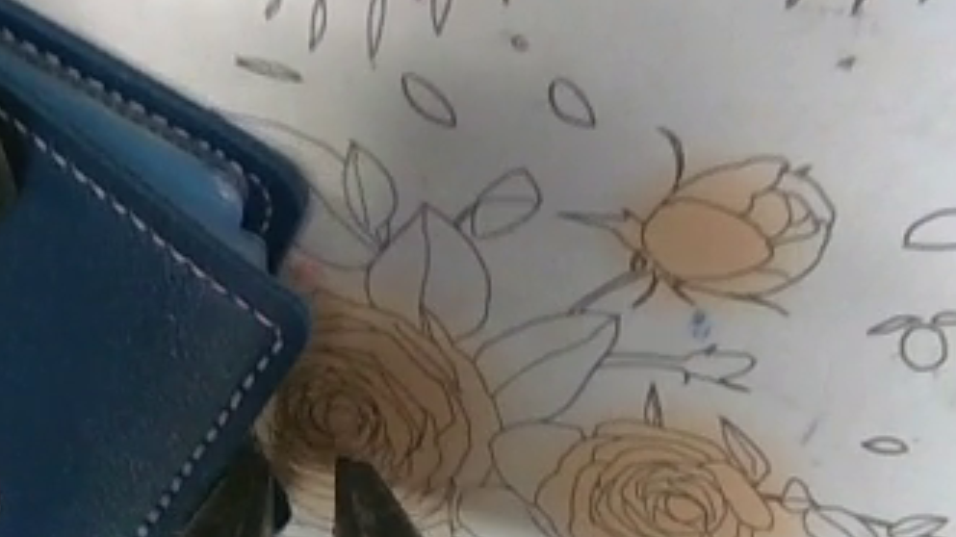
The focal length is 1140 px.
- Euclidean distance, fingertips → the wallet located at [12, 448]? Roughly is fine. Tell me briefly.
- 38 mm.
